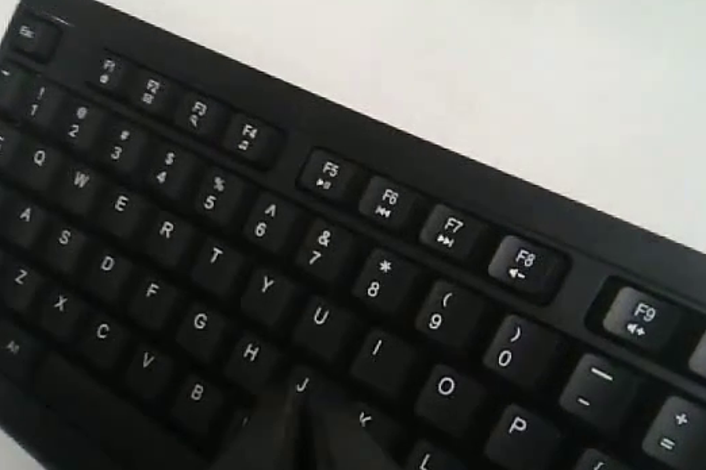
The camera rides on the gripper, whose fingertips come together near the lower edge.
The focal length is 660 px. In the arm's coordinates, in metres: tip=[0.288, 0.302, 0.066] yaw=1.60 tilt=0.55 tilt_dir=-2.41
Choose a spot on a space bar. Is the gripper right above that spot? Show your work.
Space bar: at (134, 439)
Where the gripper would land: (378, 420)
Gap right in the image: about -0.077 m
Gap up in the image: about -0.012 m
Image right, in the arm's axes = (cos(yaw), sin(yaw)) = (cos(1.60), sin(1.60)) = (-0.029, 1.000)
Image up, in the arm's axes = (-sin(yaw), cos(yaw)) = (-1.000, -0.029)
Move = gap right * image right + gap up * image up = -0.077 * (-0.029, 1.000) + (-0.012) * (-1.000, -0.029) = (0.014, -0.077) m
Target = tip + move = (0.288, 0.302) + (0.014, -0.077) = (0.302, 0.225) m
Length of the move = sqrt(0.014^2 + (-0.077)^2) = 0.078 m
Lined up (within 0.02 m)? 0.078 >= 0.02, so no
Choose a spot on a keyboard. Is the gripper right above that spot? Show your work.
Keyboard: at (164, 230)
Where the gripper would land: (378, 420)
Gap right in the image: about -0.069 m
Gap up in the image: about 0.053 m
Image right, in the arm's axes = (cos(yaw), sin(yaw)) = (cos(1.60), sin(1.60)) = (-0.029, 1.000)
Image up, in the arm's axes = (-sin(yaw), cos(yaw)) = (-1.000, -0.029)
Move = gap right * image right + gap up * image up = -0.069 * (-0.029, 1.000) + 0.053 * (-1.000, -0.029) = (-0.051, -0.071) m
Target = tip + move = (0.288, 0.302) + (-0.051, -0.071) = (0.237, 0.231) m
Length of the move = sqrt((-0.051)^2 + (-0.071)^2) = 0.087 m
Lined up (within 0.02 m)? 0.087 >= 0.02, so no
